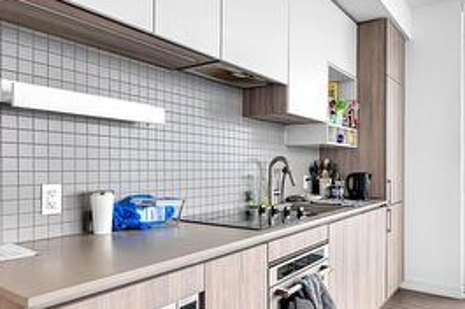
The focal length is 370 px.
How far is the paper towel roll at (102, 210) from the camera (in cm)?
147.1
